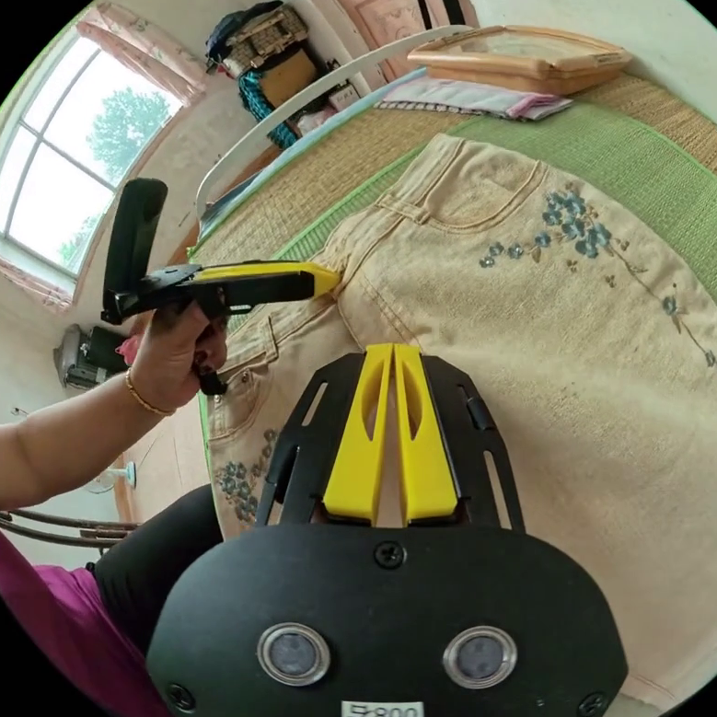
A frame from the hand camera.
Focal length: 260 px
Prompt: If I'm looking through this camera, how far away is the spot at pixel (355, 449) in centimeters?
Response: 7.4

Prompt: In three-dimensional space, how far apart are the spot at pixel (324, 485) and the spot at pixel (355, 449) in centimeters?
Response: 1.4

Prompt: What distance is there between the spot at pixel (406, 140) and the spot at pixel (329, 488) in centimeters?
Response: 37.8

